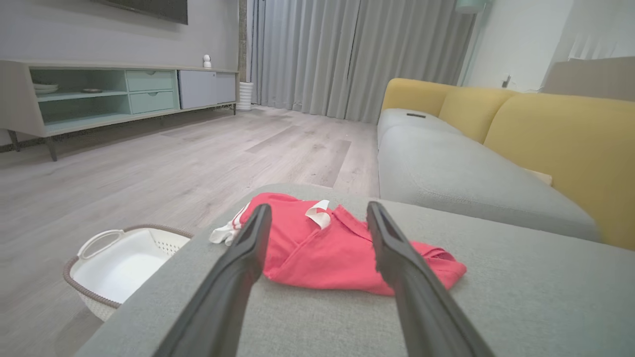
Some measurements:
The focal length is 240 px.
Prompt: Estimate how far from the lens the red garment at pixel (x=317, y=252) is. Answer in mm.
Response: Maybe 282 millimetres.

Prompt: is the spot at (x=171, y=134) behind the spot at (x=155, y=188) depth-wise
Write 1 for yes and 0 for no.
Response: 1

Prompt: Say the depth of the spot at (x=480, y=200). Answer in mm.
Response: I'd say 669 millimetres.

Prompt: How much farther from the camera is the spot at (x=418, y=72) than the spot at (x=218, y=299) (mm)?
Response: The spot at (x=418, y=72) is 3272 millimetres farther back.

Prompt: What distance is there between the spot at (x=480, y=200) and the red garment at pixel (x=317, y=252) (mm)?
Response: About 600 millimetres, straight-line.

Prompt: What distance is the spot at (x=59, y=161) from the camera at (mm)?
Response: The depth is 1273 millimetres.

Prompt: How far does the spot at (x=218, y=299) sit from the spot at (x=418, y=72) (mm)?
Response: I'd say 3945 millimetres.

